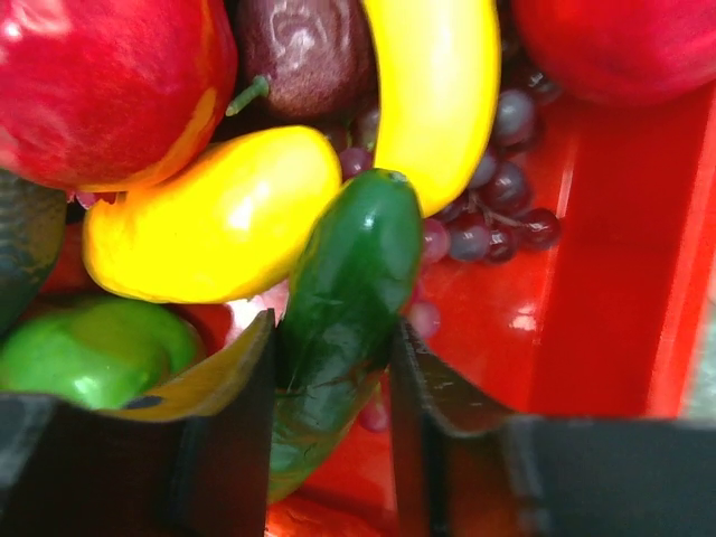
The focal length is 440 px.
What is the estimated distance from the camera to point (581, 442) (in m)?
0.031

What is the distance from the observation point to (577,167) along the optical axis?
0.678 ft

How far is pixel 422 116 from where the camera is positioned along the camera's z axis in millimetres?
128

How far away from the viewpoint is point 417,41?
12.2 centimetres

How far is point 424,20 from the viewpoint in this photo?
12.1cm

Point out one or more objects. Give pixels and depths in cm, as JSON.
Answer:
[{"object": "yellow banana", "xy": [436, 88], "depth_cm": 12.5}, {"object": "long dark green vegetable", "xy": [348, 269], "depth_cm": 11.5}, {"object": "green pepper", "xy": [88, 351], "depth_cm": 14.8}, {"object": "red fruit", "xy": [102, 78], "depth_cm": 9.5}]

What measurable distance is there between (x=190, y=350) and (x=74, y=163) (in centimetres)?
9.6

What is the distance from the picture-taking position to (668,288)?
0.149 m

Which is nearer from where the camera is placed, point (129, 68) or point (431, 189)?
point (129, 68)

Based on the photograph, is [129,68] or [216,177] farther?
[216,177]

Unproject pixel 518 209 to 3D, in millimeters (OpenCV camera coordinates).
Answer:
(70, -27, 190)

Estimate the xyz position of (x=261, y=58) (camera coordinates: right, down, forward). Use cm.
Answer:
(-3.1, -6.8, 13.9)

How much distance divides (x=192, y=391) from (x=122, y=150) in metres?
0.066

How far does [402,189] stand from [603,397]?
12.5 centimetres

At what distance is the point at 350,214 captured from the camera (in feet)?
0.369

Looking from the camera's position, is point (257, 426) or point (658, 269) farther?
point (658, 269)

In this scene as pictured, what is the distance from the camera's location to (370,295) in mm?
118
